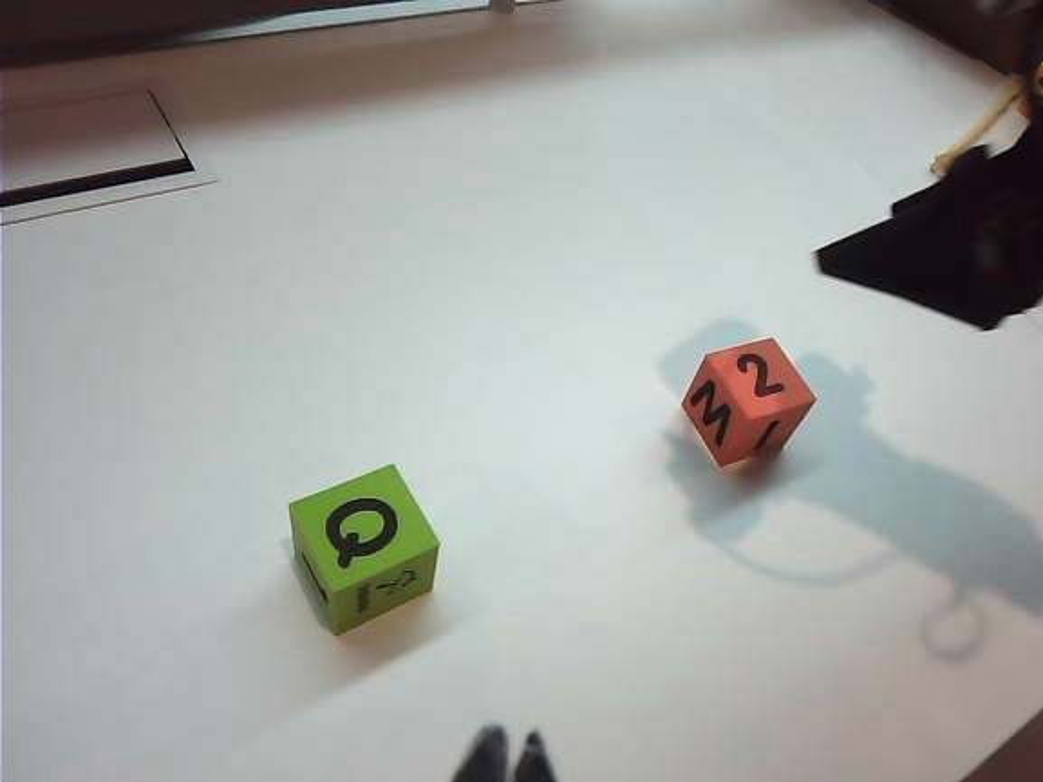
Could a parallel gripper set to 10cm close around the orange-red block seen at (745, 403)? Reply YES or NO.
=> YES
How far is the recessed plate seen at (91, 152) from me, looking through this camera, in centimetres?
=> 55.2cm
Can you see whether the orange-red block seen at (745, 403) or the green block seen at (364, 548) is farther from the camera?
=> the orange-red block
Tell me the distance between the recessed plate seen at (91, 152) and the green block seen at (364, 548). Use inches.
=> 15.0in
